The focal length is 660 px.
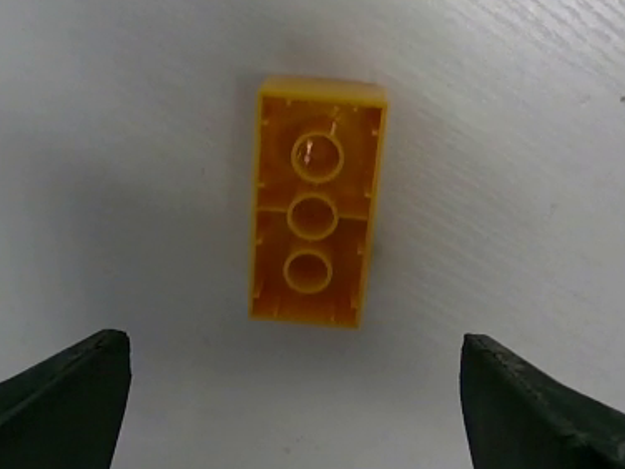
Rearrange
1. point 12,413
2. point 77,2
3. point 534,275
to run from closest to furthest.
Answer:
1. point 12,413
2. point 77,2
3. point 534,275

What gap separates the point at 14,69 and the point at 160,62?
42 mm

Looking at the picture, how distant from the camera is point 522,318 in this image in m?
0.204

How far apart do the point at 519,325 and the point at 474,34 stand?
90 millimetres

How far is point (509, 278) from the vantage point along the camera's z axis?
199 mm

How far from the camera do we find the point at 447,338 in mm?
208

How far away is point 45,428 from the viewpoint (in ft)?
0.337

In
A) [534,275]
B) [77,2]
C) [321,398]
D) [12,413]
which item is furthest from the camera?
[321,398]

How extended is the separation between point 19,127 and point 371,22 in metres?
0.104

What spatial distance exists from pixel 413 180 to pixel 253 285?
0.055 m

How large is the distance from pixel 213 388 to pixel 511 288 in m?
0.104

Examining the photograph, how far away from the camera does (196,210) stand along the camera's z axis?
0.196 meters

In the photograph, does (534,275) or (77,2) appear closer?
(77,2)

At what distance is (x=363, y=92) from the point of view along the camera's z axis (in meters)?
0.166

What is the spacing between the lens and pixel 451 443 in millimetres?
225

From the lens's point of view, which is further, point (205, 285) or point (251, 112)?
point (205, 285)

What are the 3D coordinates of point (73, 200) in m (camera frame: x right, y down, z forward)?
(-0.072, -0.010, 0.197)

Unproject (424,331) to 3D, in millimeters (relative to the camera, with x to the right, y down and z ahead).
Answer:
(36, 31, 208)

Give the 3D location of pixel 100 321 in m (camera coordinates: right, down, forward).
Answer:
(-0.070, 0.029, 0.214)

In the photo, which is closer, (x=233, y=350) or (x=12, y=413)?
(x=12, y=413)

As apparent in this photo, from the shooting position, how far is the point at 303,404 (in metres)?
0.222

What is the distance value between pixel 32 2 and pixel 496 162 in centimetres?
13.3

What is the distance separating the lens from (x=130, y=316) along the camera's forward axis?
0.212m
